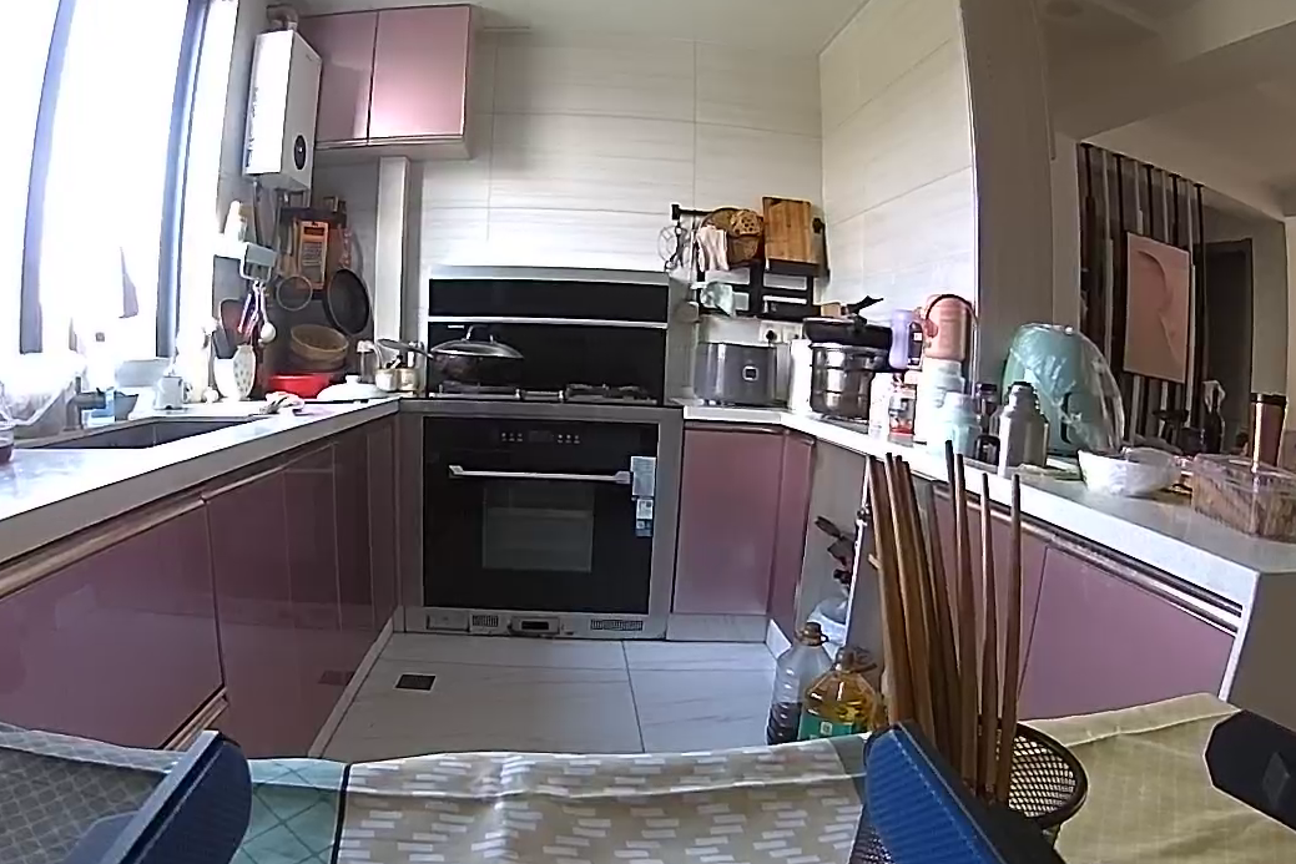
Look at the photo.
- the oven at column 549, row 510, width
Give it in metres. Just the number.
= 0.85
